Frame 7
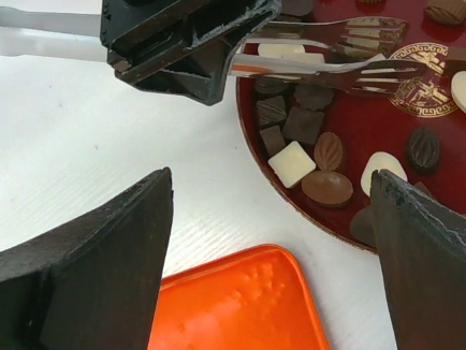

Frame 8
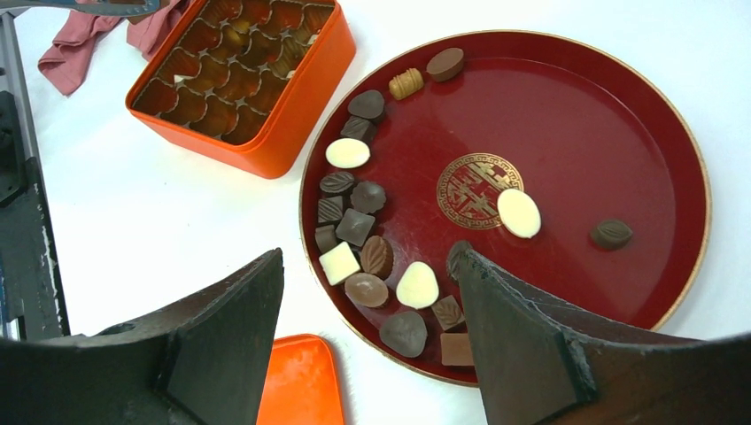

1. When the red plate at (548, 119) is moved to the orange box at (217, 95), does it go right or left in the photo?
left
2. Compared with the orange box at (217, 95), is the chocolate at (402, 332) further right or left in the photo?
right
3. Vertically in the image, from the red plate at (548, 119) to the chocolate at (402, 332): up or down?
down
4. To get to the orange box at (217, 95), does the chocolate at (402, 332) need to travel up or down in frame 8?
up
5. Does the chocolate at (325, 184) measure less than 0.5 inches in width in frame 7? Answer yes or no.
no
